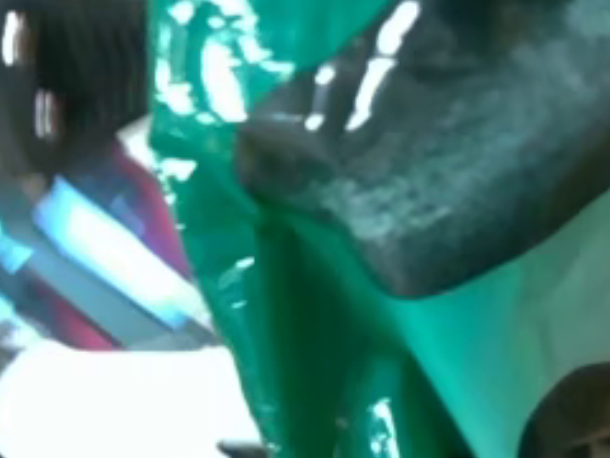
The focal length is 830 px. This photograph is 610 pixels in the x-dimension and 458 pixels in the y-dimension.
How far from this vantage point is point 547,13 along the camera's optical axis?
64mm

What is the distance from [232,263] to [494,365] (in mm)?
25

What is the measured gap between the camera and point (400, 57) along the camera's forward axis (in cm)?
6.6

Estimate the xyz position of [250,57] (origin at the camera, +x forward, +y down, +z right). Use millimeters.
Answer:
(68, -13, -4)

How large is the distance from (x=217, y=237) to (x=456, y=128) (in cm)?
2.1

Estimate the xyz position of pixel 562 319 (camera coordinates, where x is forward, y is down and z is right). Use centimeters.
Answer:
(7.4, 0.8, 2.4)

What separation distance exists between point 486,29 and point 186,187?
0.088 feet

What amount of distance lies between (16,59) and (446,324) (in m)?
0.206

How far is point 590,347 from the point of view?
74 mm

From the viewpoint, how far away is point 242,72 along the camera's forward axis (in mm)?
68

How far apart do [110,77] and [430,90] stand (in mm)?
194

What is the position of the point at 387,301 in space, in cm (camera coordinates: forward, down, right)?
(7.2, 0.6, 0.7)

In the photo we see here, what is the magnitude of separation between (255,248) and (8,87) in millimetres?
201

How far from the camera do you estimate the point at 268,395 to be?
2.75 inches

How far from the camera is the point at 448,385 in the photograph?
0.073 metres

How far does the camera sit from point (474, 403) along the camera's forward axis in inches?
2.87

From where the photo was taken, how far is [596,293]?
0.073m

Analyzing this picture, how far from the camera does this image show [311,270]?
71 millimetres
